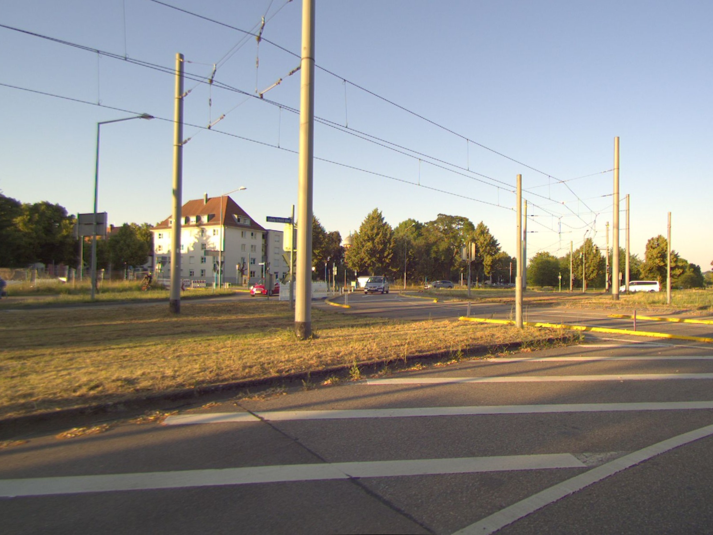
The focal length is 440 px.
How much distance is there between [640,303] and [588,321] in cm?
842

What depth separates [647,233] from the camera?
71.0 meters

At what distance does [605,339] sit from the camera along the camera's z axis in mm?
8790

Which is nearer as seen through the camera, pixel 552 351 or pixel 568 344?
pixel 552 351

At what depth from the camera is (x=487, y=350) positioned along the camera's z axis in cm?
743

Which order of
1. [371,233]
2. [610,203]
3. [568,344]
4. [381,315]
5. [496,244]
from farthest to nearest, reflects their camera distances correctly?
[496,244]
[371,233]
[610,203]
[381,315]
[568,344]

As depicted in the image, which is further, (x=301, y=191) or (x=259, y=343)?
(x=301, y=191)

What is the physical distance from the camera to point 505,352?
7.41 metres

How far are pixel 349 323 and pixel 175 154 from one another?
28.9 feet

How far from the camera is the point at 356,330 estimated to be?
30.8ft

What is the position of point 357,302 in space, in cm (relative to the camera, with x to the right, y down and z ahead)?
(5, 152, 2000)

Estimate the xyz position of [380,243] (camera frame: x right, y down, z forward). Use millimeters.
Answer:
(3741, -3543, 68190)

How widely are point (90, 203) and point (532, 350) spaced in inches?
987

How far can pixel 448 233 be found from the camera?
7886cm

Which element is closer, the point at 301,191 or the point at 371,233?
the point at 301,191

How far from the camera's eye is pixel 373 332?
8561 millimetres

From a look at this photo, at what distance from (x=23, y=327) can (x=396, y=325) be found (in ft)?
29.6

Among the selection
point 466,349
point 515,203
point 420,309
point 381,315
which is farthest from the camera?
point 420,309

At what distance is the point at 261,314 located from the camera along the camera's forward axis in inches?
549

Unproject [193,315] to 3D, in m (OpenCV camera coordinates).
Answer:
(-5.03, 1.42, 13.91)

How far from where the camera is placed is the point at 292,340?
7909 mm

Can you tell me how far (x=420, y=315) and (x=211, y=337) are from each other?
23.1ft

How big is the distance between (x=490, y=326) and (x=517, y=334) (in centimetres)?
116
